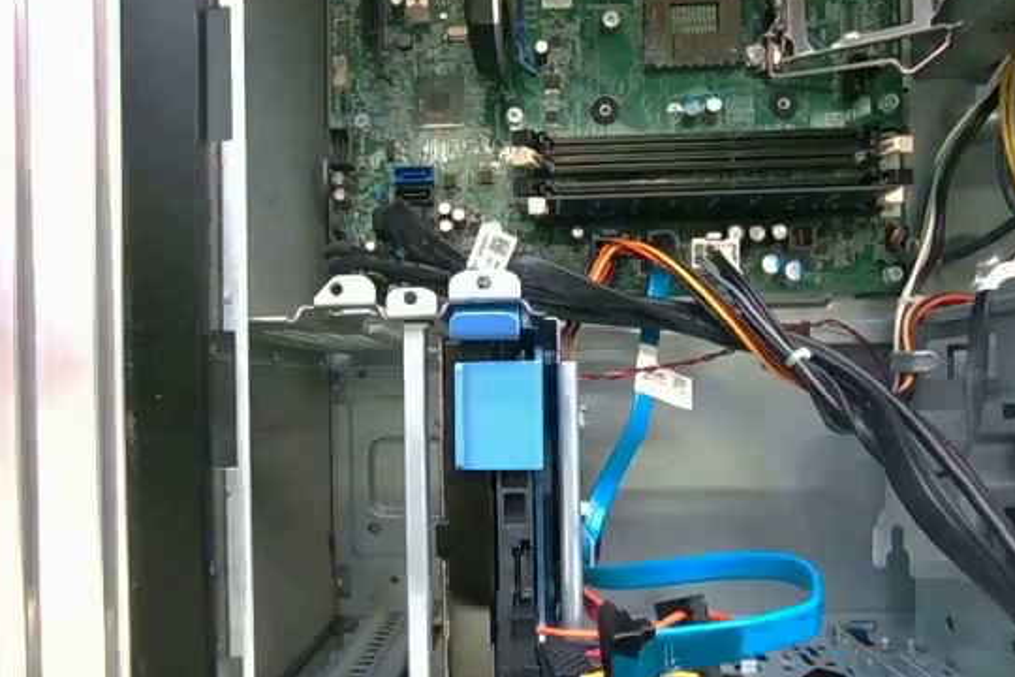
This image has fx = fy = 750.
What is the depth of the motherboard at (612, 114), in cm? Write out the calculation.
Actual size ≈ 24.3 cm
Opposite edges: (331, 114), (905, 114)
Apparent size = 905 - 331 = 574 px
Depth = focal length · actual size / apparent size = 750 · 24.3 / 574 = 31.8 cm
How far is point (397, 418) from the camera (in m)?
0.337
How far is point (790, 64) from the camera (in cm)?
31.0
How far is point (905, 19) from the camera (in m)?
0.297
